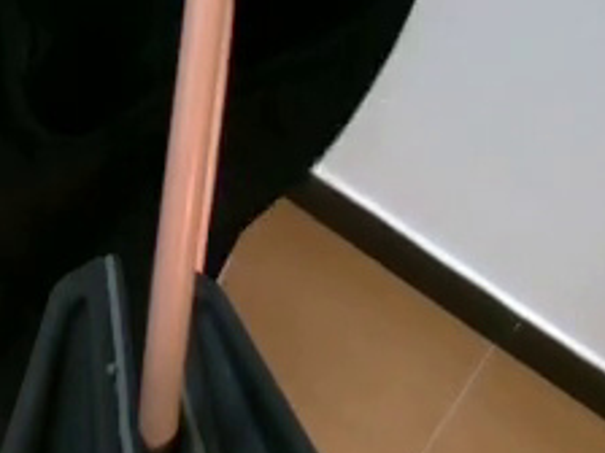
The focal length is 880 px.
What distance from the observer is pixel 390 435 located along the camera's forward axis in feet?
4.47

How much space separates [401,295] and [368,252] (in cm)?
9.1

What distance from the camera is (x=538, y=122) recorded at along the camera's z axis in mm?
1279

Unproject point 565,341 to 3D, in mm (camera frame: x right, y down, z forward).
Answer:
(390, 181, 1480)

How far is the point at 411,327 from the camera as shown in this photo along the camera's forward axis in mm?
1502

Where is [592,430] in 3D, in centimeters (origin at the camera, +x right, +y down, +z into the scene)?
(43.8, 32.2, 149.3)

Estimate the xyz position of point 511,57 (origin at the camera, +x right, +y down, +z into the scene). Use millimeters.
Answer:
(248, -208, 1236)

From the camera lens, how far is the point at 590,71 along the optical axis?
1.20m

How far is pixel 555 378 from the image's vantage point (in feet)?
4.97

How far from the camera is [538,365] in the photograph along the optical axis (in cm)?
151.3

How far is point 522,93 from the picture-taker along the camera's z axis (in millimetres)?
1259

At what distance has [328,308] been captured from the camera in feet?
4.82

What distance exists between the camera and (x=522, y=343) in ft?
4.94
